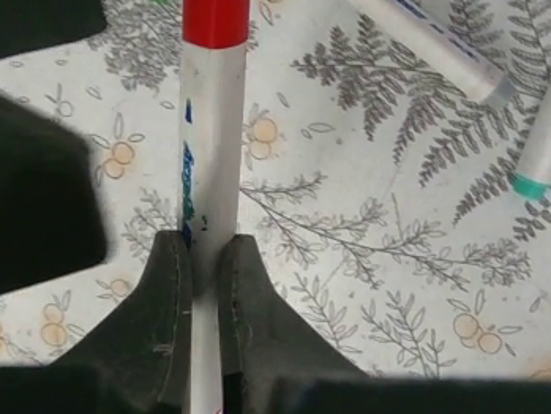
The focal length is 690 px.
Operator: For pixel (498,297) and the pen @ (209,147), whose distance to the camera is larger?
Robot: Pixel (498,297).
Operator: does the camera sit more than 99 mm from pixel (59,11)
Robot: Yes.
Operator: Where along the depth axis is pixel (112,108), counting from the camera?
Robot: 276 mm.
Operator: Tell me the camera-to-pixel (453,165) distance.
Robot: 254 mm.
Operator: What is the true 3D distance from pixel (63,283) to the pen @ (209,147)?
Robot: 193 mm.
